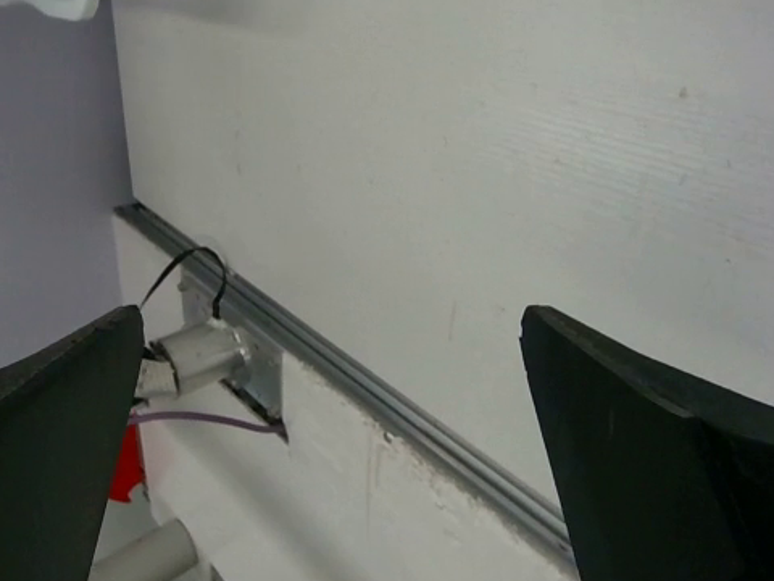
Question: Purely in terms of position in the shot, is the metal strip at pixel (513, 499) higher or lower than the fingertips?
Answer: lower

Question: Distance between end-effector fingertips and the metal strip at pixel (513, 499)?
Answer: approx 0.343 metres

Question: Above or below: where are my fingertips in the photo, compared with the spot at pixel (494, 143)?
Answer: below

